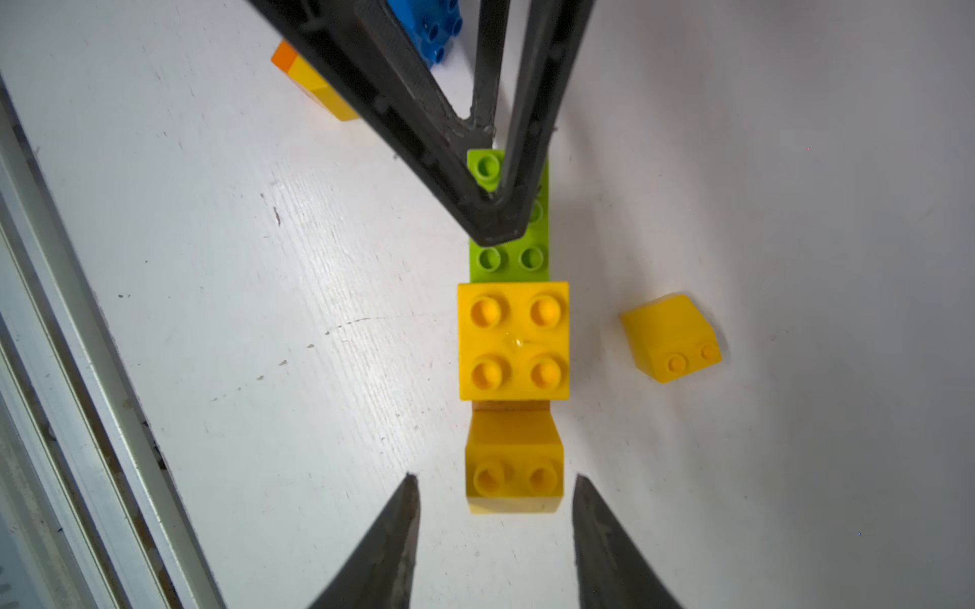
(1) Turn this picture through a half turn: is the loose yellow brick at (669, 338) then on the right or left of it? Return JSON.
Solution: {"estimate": "left"}
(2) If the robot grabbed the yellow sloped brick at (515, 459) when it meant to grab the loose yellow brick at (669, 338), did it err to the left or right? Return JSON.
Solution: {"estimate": "left"}
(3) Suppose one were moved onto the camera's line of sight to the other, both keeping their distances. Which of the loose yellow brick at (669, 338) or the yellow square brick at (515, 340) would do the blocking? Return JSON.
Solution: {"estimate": "the yellow square brick"}
